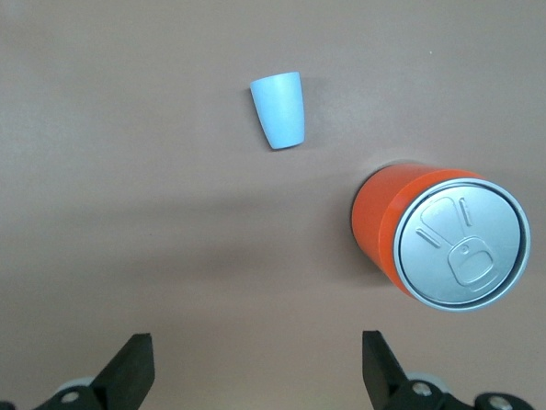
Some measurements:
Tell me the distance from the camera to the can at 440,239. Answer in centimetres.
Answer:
Around 41.4 cm.
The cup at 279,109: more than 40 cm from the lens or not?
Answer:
Yes.
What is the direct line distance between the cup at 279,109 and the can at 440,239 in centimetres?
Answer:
Around 28.3 cm.
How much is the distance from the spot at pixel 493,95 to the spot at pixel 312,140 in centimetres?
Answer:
Around 30.8 cm.
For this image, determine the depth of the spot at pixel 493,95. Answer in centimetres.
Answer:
Around 57.6 cm.
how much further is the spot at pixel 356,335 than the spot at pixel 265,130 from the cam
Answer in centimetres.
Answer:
Around 8.7 cm.
